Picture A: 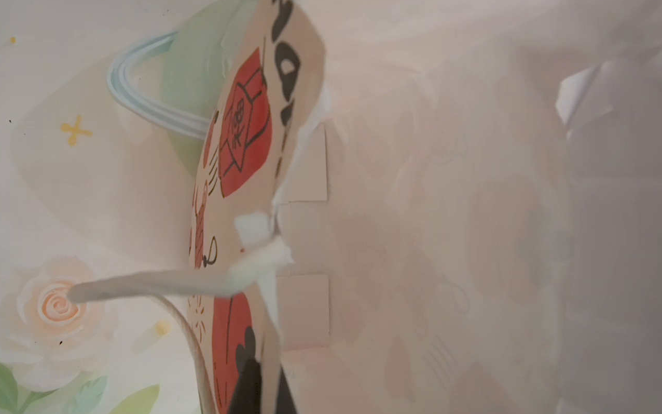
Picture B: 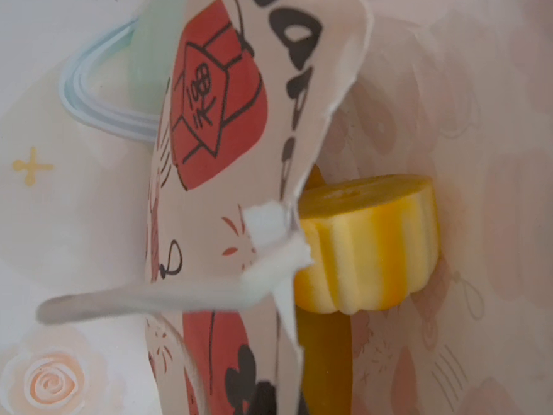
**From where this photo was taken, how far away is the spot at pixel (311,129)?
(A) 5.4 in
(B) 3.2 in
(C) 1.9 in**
B

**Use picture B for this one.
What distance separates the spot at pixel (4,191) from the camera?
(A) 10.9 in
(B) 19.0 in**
A

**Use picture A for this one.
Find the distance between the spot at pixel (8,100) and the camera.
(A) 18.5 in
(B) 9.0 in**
B

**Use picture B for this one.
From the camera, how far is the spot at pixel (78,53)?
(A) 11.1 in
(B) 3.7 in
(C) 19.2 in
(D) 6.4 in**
A

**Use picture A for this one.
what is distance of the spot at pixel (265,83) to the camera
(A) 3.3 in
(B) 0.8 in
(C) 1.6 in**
A

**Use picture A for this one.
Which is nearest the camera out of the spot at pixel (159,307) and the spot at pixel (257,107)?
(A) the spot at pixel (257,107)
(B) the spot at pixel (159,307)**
A

